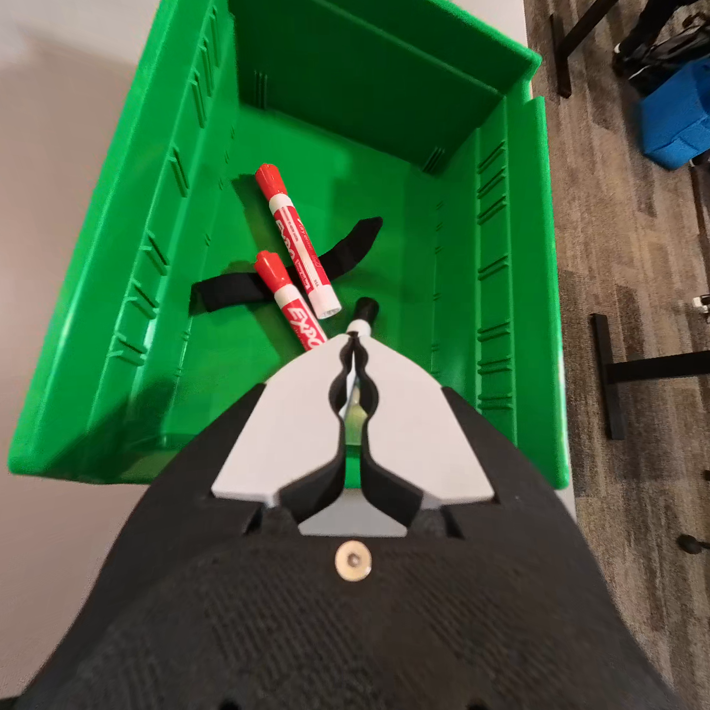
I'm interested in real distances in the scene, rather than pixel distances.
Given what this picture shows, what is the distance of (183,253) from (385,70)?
0.20 meters

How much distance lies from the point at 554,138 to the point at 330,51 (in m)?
1.96

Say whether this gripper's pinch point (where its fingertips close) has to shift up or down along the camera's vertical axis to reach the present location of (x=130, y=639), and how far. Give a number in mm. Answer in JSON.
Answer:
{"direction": "down", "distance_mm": 47}

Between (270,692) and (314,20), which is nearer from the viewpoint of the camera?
(270,692)

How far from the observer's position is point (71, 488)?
0.16 metres

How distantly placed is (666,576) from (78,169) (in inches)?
83.30

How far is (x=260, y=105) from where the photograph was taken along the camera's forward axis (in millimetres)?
239

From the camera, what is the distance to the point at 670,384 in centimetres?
150.2

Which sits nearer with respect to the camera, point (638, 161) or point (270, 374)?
point (270, 374)

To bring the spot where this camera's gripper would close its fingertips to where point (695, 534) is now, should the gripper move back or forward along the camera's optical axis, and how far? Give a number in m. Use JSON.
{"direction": "forward", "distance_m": 1.212}

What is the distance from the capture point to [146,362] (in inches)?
5.63

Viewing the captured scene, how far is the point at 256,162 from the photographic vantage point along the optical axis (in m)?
0.23

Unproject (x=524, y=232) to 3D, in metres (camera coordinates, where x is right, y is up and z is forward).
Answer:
(0.109, 0.078, 0.191)

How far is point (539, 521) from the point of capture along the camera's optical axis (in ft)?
0.20

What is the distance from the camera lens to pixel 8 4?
19.8 centimetres

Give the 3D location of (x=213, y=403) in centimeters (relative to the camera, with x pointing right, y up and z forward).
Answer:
(-9.1, -3.1, 19.2)

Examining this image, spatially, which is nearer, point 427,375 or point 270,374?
point 427,375

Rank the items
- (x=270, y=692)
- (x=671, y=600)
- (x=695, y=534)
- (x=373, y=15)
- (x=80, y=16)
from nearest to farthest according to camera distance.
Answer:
(x=270, y=692), (x=373, y=15), (x=80, y=16), (x=671, y=600), (x=695, y=534)

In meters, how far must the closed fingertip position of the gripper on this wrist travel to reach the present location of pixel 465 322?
0.11

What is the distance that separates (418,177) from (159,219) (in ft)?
0.77

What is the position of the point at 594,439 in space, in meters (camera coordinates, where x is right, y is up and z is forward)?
(1.021, -0.358, 1.268)

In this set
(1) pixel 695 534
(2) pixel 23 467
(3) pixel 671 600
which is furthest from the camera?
(1) pixel 695 534

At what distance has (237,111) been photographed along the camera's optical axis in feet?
0.76

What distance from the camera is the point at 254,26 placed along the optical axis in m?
0.20

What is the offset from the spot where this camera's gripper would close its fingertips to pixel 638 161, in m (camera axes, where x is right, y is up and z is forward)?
(1.711, 1.160, 1.650)

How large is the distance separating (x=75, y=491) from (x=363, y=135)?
327 mm

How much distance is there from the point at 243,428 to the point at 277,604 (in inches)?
1.72
